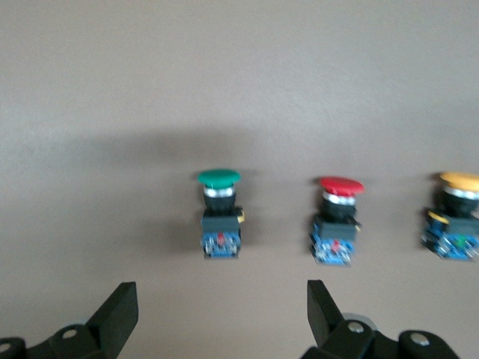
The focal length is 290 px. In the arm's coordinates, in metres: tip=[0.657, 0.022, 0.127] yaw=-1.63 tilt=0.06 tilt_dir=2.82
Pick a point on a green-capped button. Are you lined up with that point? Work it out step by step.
Green-capped button: pixel (220, 179)
Spot straight below the gripper: (229, 229)
Error right in the image ~ -0.007 m
Error up in the image ~ 0.047 m
Image right, in the arm's axes = (cos(yaw), sin(yaw)) = (cos(-1.63), sin(-1.63)) = (-0.059, -0.998)
Image up, in the arm's axes = (-sin(yaw), cos(yaw)) = (0.998, -0.059)
Move = error right * image right + error up * image up = -0.007 * (-0.059, -0.998) + 0.047 * (0.998, -0.059) = (0.047, 0.004) m
Target = tip + move = (0.657, 0.022) + (0.047, 0.004) = (0.704, 0.026) m
Length of the move = sqrt(0.047**2 + 0.004**2) = 0.047 m
Lined up (within 0.02 m)? 0.047 >= 0.02, so no
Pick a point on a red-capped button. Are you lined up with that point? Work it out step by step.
Red-capped button: pixel (340, 186)
Spot straight below the gripper: (229, 229)
Error right in the image ~ 0.096 m
Error up in the image ~ 0.038 m
Image right, in the arm's axes = (cos(yaw), sin(yaw)) = (cos(-1.63), sin(-1.63)) = (-0.059, -0.998)
Image up, in the arm's axes = (-sin(yaw), cos(yaw)) = (0.998, -0.059)
Move = error right * image right + error up * image up = 0.096 * (-0.059, -0.998) + 0.038 * (0.998, -0.059) = (0.032, -0.098) m
Target = tip + move = (0.657, 0.022) + (0.032, -0.098) = (0.689, -0.076) m
Length of the move = sqrt(0.032**2 + (-0.098)**2) = 0.103 m
Lined up (within 0.02 m)? 0.103 >= 0.02, so no
